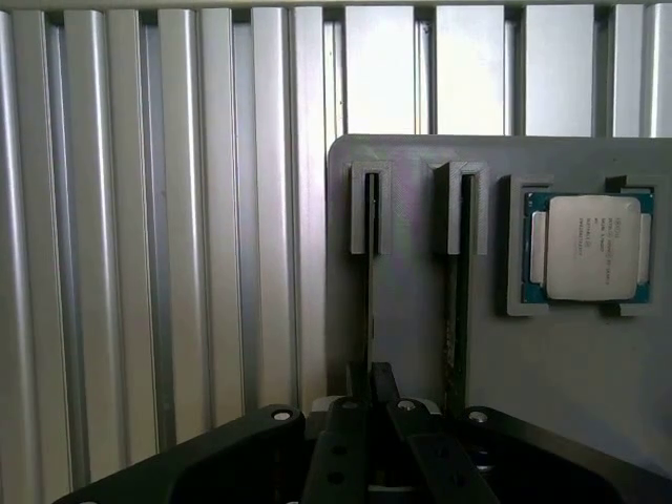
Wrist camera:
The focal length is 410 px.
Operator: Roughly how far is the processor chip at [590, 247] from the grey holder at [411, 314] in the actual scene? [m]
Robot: About 0.077 metres.
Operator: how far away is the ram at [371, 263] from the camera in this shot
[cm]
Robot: About 16.2 centimetres.
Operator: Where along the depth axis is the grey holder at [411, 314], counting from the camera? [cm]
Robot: About 18.0 centimetres.
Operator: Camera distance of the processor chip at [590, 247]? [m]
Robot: About 0.166 metres.
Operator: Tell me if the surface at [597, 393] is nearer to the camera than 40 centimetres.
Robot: Yes.
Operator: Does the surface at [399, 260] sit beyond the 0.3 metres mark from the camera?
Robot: No.
